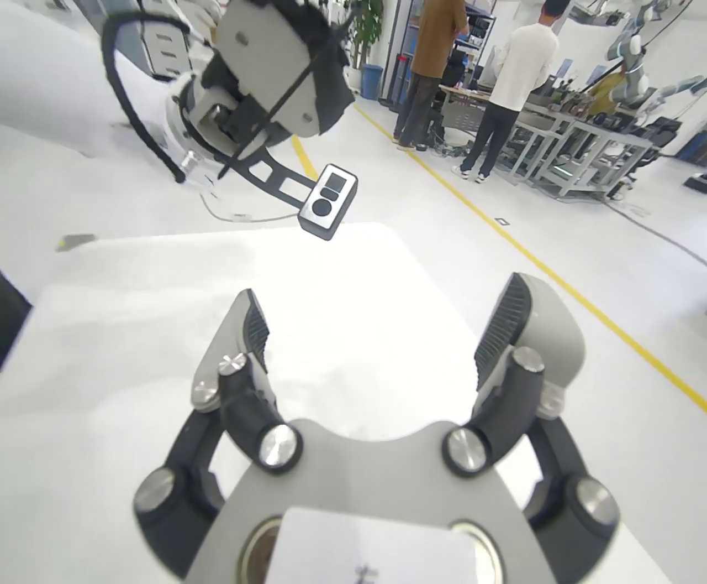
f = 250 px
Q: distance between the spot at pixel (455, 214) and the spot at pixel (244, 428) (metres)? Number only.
2.43
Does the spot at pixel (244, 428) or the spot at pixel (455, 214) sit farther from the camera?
spot at pixel (455, 214)
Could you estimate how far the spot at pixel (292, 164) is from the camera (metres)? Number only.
2.25
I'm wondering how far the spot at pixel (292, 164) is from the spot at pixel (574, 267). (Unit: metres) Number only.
2.62
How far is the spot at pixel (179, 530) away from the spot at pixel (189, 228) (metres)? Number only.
1.73
